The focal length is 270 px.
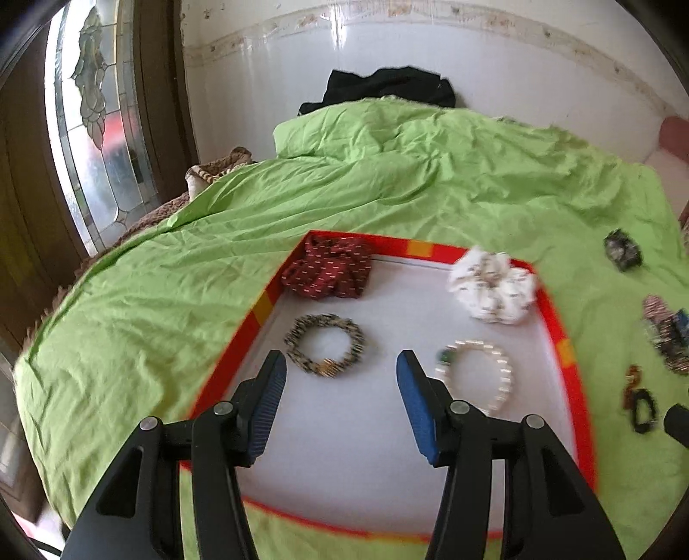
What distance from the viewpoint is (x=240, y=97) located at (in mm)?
762

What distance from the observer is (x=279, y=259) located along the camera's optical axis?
294mm

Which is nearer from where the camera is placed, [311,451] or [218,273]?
[311,451]

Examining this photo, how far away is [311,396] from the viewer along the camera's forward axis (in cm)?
16.8

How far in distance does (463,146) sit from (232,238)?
445 millimetres

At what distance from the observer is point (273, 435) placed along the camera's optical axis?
14.6 cm

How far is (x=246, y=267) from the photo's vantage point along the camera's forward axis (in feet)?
0.915

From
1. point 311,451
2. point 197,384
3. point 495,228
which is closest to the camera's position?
point 311,451

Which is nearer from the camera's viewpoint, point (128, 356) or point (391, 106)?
point (128, 356)

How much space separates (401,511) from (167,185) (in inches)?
43.81

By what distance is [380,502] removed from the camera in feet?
0.372

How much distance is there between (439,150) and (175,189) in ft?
3.076

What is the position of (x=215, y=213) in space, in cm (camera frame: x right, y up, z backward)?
(-21.0, 12.5, -39.2)

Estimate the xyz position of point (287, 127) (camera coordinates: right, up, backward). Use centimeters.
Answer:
(-13.4, 38.9, -54.8)

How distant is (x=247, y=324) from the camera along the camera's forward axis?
0.190 m

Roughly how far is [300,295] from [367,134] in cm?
41.2

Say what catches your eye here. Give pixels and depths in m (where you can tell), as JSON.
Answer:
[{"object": "white scrunchie", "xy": [495, 286], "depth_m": 0.215}, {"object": "leopard-print bracelet", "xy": [325, 344]}, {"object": "dark red dotted scrunchie", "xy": [329, 272], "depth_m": 0.230}, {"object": "stained-glass door", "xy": [92, 129]}, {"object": "pearl bracelet", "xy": [478, 372]}, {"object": "black garment", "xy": [383, 88], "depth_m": 0.507}]

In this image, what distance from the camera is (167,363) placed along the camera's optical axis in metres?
0.181
